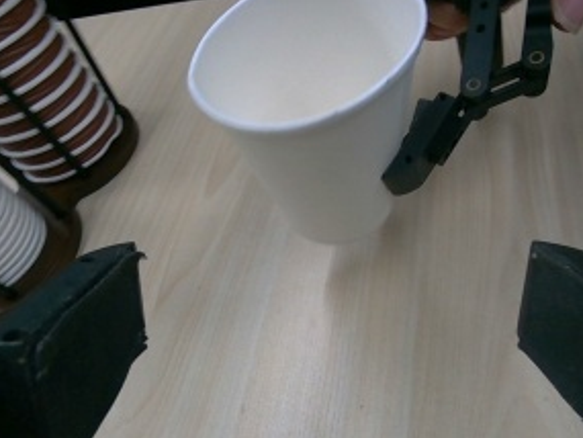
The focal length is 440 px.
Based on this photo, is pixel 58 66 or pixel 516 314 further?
pixel 58 66

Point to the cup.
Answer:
[314,107]

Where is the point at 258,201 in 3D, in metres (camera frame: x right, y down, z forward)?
(-0.021, -0.011, 0.294)

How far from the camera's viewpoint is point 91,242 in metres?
0.31

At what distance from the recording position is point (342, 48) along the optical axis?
0.17m

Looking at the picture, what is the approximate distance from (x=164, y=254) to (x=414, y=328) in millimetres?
162

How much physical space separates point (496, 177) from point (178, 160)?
22.1 centimetres

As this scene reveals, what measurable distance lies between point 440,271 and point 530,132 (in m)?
0.11

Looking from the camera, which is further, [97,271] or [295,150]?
[295,150]

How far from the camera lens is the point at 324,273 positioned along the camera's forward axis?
0.25m

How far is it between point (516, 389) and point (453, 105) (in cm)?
12.6

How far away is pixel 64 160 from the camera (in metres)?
0.32

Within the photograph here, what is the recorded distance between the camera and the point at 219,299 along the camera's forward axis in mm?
256

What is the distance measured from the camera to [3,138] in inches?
11.97

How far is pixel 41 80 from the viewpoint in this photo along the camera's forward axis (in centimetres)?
28.7

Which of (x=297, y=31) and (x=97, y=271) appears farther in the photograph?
(x=297, y=31)

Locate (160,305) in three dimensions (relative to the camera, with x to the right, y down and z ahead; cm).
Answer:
(-7.8, 5.2, 26.3)

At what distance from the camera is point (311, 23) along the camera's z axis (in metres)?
0.16
